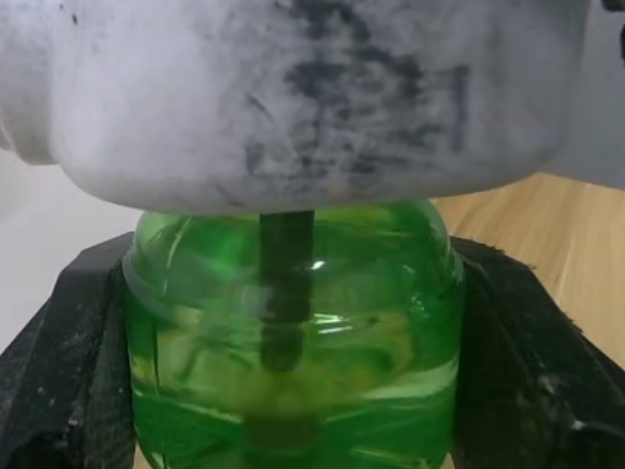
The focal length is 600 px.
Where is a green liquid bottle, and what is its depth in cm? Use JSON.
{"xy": [295, 337], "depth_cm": 6.5}
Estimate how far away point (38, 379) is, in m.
0.062
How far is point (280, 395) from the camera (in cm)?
6.6
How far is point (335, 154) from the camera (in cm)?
5.2
